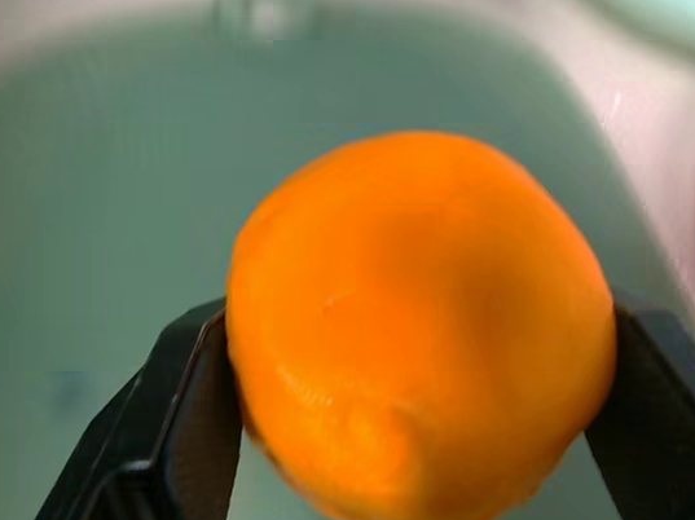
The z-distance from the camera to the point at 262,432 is 71 millimetres.
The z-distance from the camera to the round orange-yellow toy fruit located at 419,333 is 66 millimetres.
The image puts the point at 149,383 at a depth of 65 millimetres.
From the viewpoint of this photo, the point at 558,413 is 67 millimetres away.
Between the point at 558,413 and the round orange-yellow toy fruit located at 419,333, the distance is 21 millimetres.
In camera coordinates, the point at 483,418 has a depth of 63 millimetres.
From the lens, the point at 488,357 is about 65 millimetres away.
